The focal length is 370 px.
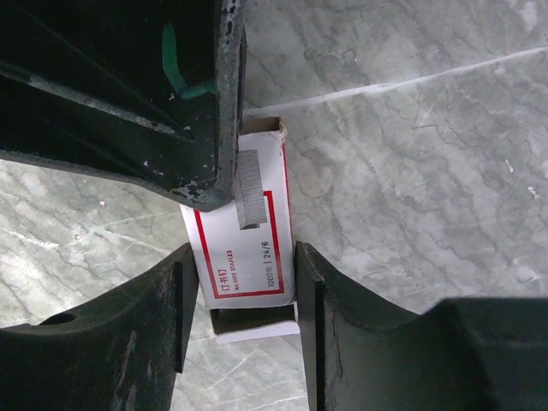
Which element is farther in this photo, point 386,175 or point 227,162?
point 386,175

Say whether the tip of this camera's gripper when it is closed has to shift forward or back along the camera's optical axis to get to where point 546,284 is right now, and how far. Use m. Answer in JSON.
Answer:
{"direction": "forward", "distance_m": 0.023}

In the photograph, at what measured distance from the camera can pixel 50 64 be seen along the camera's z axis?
6.1 cm

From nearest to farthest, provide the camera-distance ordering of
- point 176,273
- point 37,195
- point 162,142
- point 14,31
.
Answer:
1. point 14,31
2. point 162,142
3. point 176,273
4. point 37,195

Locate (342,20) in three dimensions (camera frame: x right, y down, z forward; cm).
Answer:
(2.3, -6.2, 12.5)

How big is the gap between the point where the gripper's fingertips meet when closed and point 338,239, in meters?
0.039

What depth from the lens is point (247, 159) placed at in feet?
0.387

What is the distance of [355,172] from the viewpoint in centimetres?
14.5

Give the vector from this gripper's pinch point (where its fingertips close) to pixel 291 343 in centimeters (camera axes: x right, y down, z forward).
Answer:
(1.9, 4.7, 2.5)

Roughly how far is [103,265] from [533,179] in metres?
0.179

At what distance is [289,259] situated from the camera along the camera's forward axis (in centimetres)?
13.5

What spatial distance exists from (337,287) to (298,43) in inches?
3.26

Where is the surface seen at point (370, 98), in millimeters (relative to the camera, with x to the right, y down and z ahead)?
(35, -39, 135)

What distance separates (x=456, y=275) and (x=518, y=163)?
53 millimetres

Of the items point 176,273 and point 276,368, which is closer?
point 176,273

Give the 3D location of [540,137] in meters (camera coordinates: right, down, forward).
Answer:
(0.103, -0.026, 0.145)

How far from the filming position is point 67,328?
0.197ft

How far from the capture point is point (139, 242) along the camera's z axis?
149 mm

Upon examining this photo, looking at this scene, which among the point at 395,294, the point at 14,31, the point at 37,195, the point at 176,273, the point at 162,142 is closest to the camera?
the point at 14,31

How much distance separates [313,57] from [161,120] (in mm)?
71

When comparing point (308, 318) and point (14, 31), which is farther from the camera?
point (308, 318)

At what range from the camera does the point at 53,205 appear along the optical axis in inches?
5.53

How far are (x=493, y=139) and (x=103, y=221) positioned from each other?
0.155 metres

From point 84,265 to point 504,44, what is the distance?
0.180 metres

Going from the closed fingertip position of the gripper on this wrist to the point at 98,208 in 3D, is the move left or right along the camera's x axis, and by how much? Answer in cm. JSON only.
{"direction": "left", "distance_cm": 5.7}

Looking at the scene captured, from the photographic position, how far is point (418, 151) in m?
0.144

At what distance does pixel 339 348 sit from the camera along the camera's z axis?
62 mm
